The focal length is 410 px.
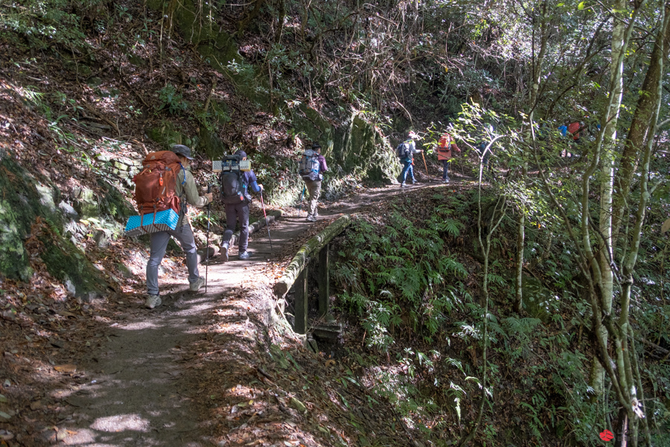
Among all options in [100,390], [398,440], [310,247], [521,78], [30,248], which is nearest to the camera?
[100,390]

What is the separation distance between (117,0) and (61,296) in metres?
12.2

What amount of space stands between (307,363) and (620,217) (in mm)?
5108

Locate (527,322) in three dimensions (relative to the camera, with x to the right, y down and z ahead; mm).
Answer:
(5138, 2653, 10930)

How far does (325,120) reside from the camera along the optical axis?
16266 mm

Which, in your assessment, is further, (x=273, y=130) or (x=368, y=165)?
(x=368, y=165)

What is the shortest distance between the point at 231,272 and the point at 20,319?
138 inches

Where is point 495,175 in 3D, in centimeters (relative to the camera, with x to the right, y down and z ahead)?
(458, -137, 1169)

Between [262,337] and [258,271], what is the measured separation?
2.23m

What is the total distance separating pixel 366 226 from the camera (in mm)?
11133

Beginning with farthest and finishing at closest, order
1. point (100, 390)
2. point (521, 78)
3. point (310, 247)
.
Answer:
point (521, 78) > point (310, 247) > point (100, 390)

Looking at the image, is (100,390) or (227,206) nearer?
(100,390)

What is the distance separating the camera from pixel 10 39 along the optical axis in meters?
9.98

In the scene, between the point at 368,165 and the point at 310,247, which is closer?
the point at 310,247

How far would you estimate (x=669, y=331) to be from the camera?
12180mm

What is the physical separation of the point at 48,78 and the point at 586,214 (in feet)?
38.3

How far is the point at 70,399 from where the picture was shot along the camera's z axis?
3.71 metres

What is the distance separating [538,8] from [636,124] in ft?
22.3

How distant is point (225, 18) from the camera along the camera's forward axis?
15.9m

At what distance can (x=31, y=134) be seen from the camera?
703 cm

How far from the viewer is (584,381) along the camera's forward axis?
33.9 feet

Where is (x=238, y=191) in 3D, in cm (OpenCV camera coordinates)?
(-198, -65, 842)

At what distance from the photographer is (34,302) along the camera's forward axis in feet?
16.1
